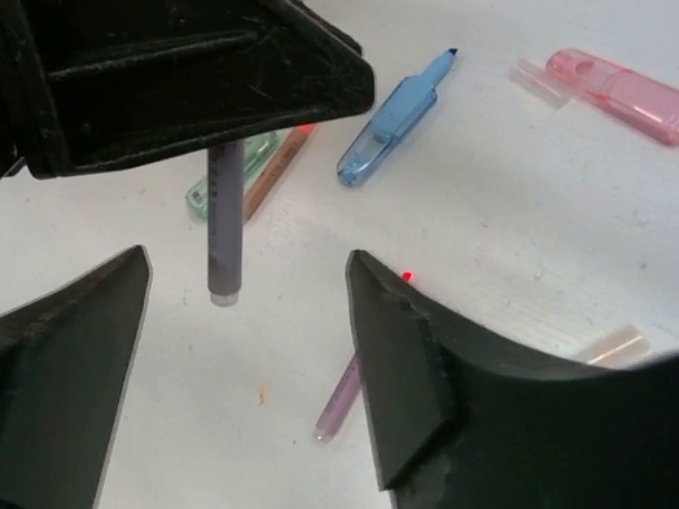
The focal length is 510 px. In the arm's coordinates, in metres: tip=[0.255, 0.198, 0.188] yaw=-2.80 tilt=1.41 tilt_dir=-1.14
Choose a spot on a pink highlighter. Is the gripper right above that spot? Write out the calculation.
Pink highlighter: at (647, 104)
Spot straight below the gripper: (390, 367)
Offset right in the image ~ 0.156 m
Offset up in the image ~ 0.122 m
Image right, in the arm's axes = (cos(yaw), sin(yaw)) = (cos(-2.80), sin(-2.80)) = (-0.942, -0.335)
Image up, in the arm's axes = (-sin(yaw), cos(yaw)) = (0.335, -0.942)
Move = offset right * image right + offset up * image up = 0.156 * (-0.942, -0.335) + 0.122 * (0.335, -0.942) = (-0.106, -0.167) m
New position = tip + move = (0.255, 0.198) + (-0.106, -0.167) = (0.149, 0.031) m
Distance to move = sqrt((-0.106)**2 + (-0.167)**2) = 0.198 m
Lined up (within 0.02 m)? 0.198 >= 0.02, so no
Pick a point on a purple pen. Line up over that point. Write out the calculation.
Purple pen: at (347, 391)
Spot straight below the gripper: (390, 367)
Offset right in the image ~ -0.025 m
Offset up in the image ~ -0.012 m
Image right, in the arm's axes = (cos(yaw), sin(yaw)) = (cos(-2.80), sin(-2.80)) = (-0.942, -0.335)
Image up, in the arm's axes = (-sin(yaw), cos(yaw)) = (0.335, -0.942)
Move = offset right * image right + offset up * image up = -0.025 * (-0.942, -0.335) + (-0.012) * (0.335, -0.942) = (0.020, 0.020) m
New position = tip + move = (0.255, 0.198) + (0.020, 0.020) = (0.275, 0.218) m
Distance to move = sqrt(0.020**2 + 0.020**2) = 0.028 m
Lined up already (within 0.02 m)? 0.028 >= 0.02, so no
